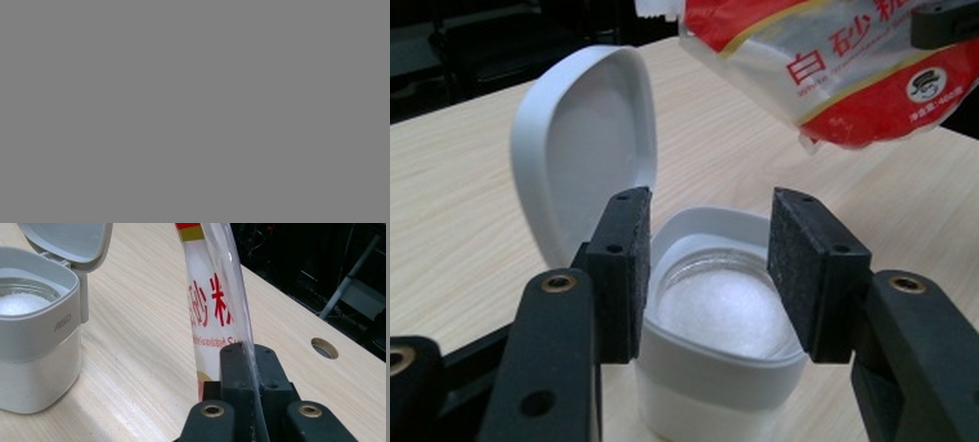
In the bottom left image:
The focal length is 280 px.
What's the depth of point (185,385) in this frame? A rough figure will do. From the lens, point (185,385) is about 30 cm away.
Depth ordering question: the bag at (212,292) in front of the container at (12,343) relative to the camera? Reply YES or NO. YES
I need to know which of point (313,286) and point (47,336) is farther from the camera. When point (313,286) and point (47,336) are compared by camera distance, the farther is point (313,286).
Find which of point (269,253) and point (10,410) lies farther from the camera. Of the two, point (269,253) and point (10,410), the farther is point (269,253).
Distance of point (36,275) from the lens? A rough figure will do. The distance between the lens and point (36,275) is 24 cm.
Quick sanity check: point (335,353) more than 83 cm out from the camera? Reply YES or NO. NO
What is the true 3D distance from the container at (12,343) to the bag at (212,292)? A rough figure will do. The bag at (212,292) lies at a distance from the container at (12,343) of about 14 cm.
